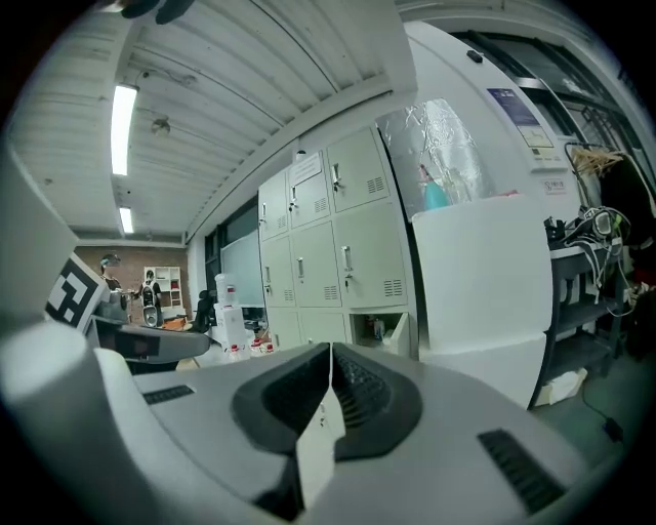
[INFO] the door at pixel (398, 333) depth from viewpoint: 0.391 m.
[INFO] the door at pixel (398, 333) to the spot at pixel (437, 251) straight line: 0.301 m.
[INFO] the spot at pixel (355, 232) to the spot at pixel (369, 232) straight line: 0.066 m.
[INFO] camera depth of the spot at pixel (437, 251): 0.464 m.
